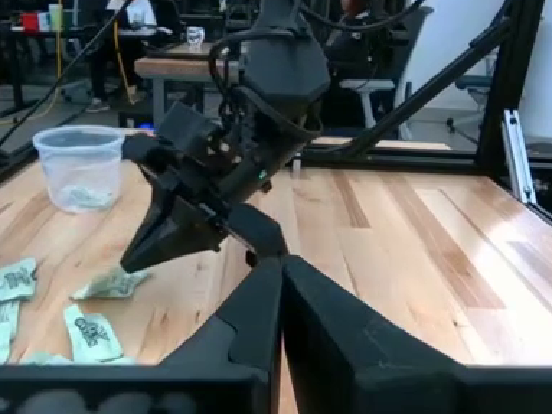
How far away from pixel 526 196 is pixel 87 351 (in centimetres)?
63.5

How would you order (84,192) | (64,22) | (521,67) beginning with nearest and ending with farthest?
1. (84,192)
2. (521,67)
3. (64,22)

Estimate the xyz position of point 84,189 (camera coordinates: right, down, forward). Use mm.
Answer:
(-230, -21, 543)

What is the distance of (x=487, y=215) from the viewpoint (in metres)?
0.65

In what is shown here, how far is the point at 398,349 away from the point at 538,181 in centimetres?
86.2

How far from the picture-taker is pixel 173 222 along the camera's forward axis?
1.262 ft

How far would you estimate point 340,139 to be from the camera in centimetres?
86.3

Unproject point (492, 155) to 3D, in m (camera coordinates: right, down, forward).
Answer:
(0.354, -0.086, 0.791)

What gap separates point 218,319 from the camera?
2.87 inches

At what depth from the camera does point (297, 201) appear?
64.1 cm

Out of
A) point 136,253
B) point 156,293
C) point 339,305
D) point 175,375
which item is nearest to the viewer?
point 175,375

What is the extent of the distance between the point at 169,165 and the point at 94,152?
0.528 ft

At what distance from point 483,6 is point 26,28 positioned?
397.0cm

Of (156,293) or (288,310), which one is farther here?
(156,293)

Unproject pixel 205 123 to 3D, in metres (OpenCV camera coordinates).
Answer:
(-0.055, -0.064, 0.355)

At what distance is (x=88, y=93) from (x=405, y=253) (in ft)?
12.79

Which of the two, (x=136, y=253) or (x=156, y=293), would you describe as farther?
(x=156, y=293)

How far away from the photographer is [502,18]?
72.6 cm

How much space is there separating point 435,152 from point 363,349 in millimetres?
840

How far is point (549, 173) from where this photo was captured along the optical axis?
811 mm

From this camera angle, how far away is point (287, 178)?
0.72m

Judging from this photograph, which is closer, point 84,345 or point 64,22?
point 84,345

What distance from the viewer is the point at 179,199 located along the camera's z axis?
1.243ft
